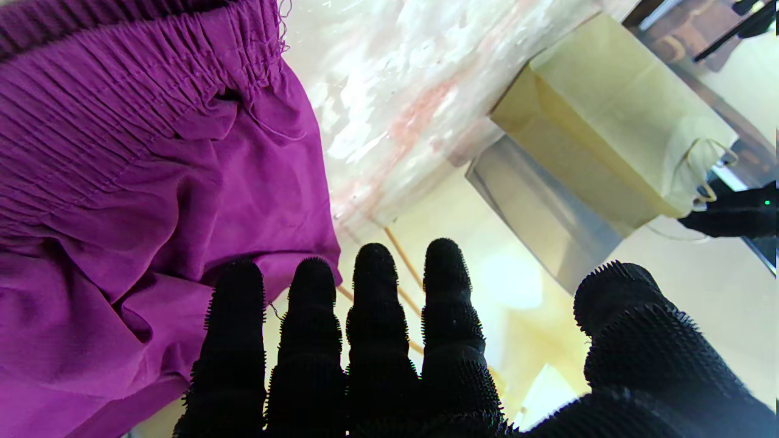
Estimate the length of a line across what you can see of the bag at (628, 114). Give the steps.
Physical span ~ 21.9 cm
Opposite edges: (564, 185), (670, 70)
Apparent span = sqrt((670 - 564)**2 + (185 - 70)**2) = 156 px
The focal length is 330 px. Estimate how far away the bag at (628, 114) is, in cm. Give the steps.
Distance from the camera = focal length * physical span / apparent span = 330 * 21.9 / 156 = 46.3 cm
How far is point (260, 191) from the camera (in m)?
0.201
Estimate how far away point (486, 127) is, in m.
0.585
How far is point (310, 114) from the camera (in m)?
0.166
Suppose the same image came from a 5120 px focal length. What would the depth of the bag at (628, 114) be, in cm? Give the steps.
Distance from the camera = focal length * physical span / apparent span = 5120 * 21.9 / 156 = 718.8 cm
